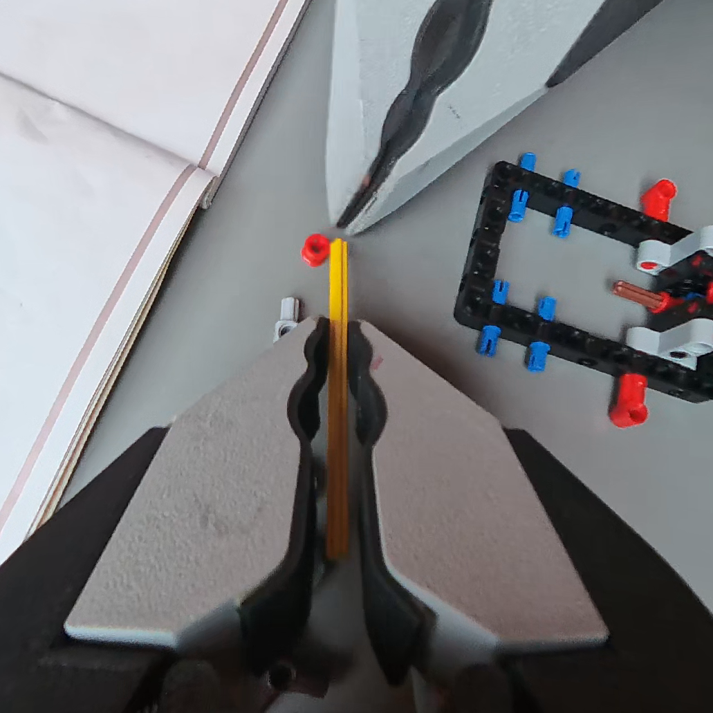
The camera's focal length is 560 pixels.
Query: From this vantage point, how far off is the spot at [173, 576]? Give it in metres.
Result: 0.069
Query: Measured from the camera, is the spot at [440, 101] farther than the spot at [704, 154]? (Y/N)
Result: N
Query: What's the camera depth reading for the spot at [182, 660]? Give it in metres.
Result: 0.061
